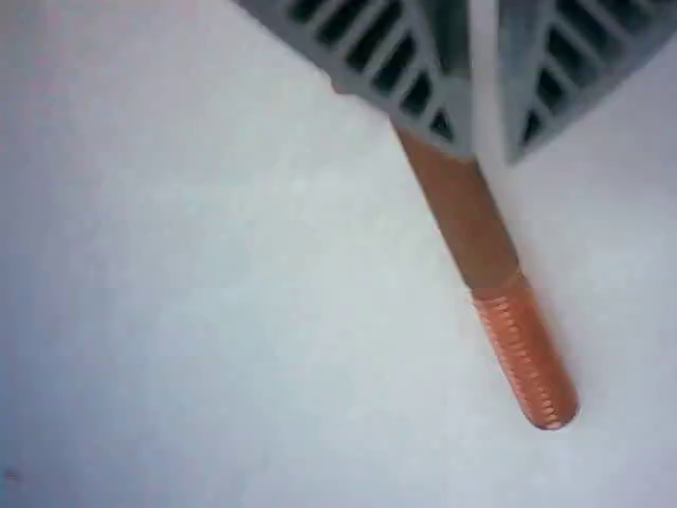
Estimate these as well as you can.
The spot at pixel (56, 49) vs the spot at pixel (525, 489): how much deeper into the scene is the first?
approximately 0.04m
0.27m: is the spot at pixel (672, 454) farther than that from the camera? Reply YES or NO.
NO
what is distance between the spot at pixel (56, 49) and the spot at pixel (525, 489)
approximately 0.24m
